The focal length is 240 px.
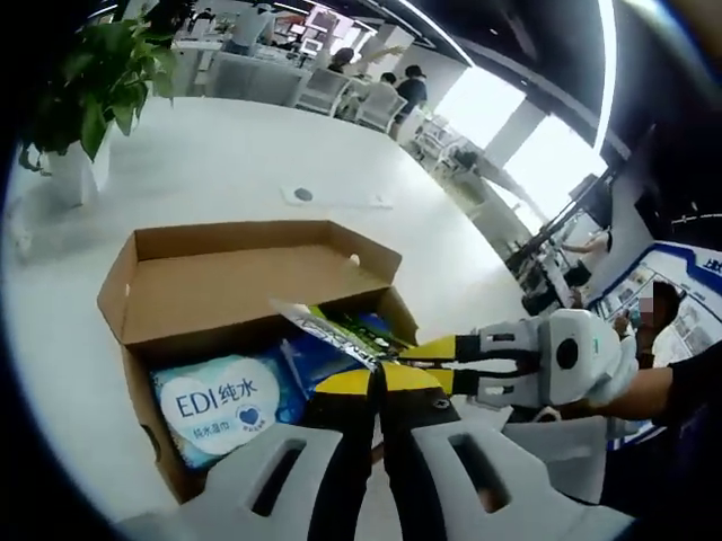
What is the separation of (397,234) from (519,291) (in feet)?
1.781

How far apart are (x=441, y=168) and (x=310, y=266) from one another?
433.2 cm

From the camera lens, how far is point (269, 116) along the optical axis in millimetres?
637

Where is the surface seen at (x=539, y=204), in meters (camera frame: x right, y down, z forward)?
(3.323, -1.125, 3.793)

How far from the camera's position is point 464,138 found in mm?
4188

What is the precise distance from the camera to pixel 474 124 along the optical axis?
427.2 cm

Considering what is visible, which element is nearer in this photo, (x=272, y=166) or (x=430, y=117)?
(x=272, y=166)

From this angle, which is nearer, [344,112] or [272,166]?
[272,166]

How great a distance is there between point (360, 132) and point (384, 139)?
0.165m

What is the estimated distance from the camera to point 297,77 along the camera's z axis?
0.742 meters

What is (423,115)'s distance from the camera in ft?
12.360

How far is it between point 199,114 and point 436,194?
0.880 metres

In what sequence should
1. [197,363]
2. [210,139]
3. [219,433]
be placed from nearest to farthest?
[219,433] < [197,363] < [210,139]

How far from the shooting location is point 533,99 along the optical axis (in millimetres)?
3248

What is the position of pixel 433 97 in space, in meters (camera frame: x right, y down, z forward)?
(1.496, -3.961, 4.660)

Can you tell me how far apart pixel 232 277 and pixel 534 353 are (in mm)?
308

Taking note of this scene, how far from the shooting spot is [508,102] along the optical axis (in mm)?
3649

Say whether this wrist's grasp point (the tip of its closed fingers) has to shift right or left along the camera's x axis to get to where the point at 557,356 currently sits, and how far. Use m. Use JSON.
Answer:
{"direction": "right", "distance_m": 0.143}

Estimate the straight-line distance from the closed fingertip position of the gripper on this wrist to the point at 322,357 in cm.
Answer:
11.7

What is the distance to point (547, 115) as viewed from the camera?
124.71 inches

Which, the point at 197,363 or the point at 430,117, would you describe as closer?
the point at 197,363

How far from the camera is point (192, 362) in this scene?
0.502ft

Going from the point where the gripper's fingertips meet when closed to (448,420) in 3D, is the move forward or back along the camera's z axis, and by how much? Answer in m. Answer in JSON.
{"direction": "back", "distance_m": 0.068}

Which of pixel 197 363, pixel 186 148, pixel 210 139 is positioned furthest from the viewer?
pixel 210 139

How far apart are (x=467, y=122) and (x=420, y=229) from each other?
204.13 inches

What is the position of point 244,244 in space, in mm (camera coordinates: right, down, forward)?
(-172, -24, 291)

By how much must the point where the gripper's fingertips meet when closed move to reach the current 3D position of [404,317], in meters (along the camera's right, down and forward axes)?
(0.041, 0.015, 0.150)
